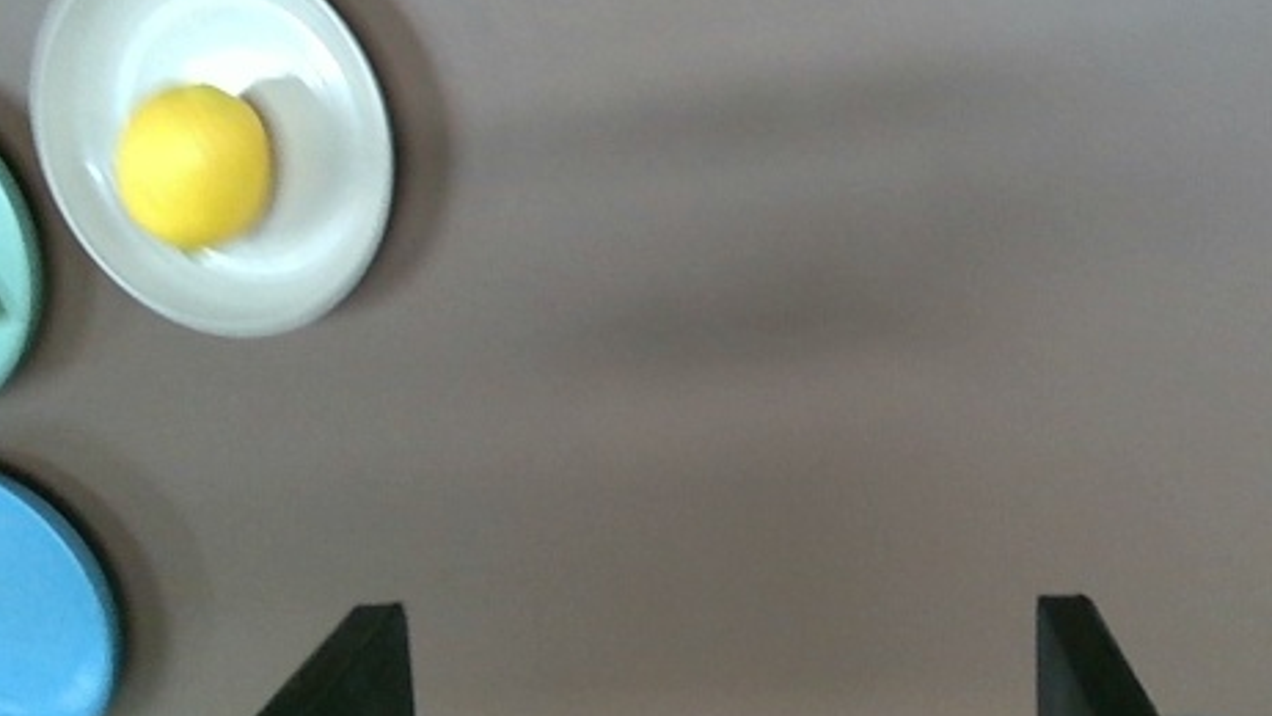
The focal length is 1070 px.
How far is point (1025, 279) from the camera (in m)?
0.48
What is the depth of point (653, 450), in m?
0.54
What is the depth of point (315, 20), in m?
0.51
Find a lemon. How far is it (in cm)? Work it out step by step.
Location: (194, 166)
Edge pixels: (194, 83), (194, 251)
Size in pixels = 251 − 83 = 168 px
Actual size ≈ 8.0 cm
Depth = focal length × actual size ÷ size in pixels = 1070 × 8.0 ÷ 168 = 51.0 cm
